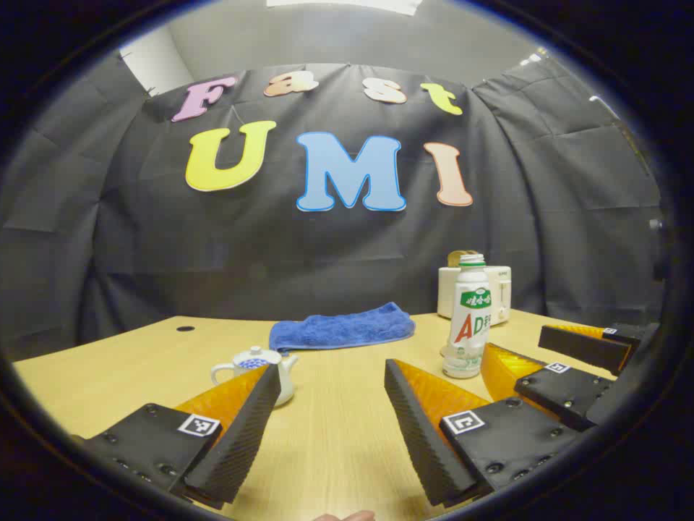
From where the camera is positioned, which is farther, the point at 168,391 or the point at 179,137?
the point at 179,137

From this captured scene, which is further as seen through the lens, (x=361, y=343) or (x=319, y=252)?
(x=319, y=252)

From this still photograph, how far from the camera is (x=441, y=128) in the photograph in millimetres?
801

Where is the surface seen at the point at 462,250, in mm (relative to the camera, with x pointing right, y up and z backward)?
(431, 46, -783)

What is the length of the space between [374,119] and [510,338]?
3.087ft

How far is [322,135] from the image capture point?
2.354ft

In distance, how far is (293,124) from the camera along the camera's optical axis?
27.80 inches

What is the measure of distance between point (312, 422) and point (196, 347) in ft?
1.20

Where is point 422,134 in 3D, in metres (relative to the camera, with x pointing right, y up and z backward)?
(0.323, 0.585, -0.784)

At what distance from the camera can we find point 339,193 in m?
0.72

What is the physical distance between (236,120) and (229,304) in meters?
0.80

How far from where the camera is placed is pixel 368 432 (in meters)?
0.19

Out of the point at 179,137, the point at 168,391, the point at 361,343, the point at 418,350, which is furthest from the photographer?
the point at 179,137

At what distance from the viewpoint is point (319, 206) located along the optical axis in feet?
2.31

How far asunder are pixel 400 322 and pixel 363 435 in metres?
0.39

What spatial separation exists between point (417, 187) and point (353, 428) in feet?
2.65

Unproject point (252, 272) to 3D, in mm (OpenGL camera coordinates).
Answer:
(-297, -42, -682)

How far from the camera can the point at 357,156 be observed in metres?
0.73

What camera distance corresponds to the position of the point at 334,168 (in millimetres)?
717

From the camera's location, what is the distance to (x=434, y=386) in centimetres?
10.1

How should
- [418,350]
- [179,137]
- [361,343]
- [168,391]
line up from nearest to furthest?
1. [168,391]
2. [418,350]
3. [361,343]
4. [179,137]

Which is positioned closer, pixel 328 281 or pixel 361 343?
pixel 361 343

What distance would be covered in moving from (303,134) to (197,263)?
63.4cm
